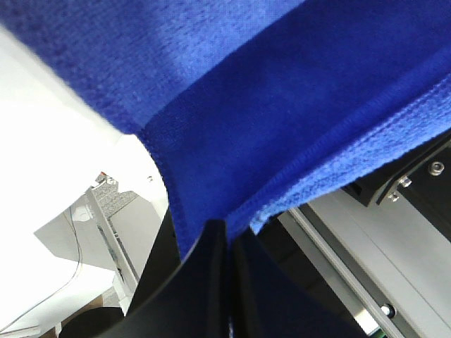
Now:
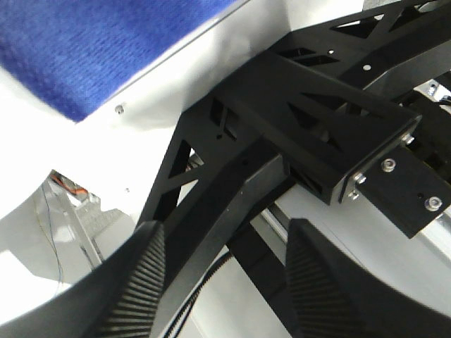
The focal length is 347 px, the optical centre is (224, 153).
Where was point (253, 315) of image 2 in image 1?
hidden
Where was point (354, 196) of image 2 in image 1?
[394, 198]
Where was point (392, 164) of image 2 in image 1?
[440, 167]
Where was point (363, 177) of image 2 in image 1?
[409, 180]
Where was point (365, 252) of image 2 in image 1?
[398, 254]
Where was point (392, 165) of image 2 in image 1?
[440, 168]
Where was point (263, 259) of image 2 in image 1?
[290, 257]
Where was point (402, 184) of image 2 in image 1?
[450, 189]
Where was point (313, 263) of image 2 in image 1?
on the gripper
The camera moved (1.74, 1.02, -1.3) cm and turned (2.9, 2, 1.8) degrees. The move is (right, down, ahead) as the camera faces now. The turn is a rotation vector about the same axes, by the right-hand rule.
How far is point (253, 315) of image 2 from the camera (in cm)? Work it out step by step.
Same point in image 1: hidden, so can't triangulate
Depth by eye ≈ 43.2 cm
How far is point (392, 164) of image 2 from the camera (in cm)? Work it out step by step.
Same point in image 1: (440, 167)
Lens distortion: small
Corrected for the turn = (440, 167) rotated by (-2.9, -2, -1.8) degrees = (425, 178)
Disparity in x = 425 − 392 = 33 px
Pixels from centre = 425 − 224 = 201 px
Depth = (focal length × move right − pixels from centre × move ahead) / disparity = (347 × 1.74 − 201 × (-1.3)) / 33 = (603.78 − (-261.3)) / 33 = 865.08 / 33 = 26.2 cm
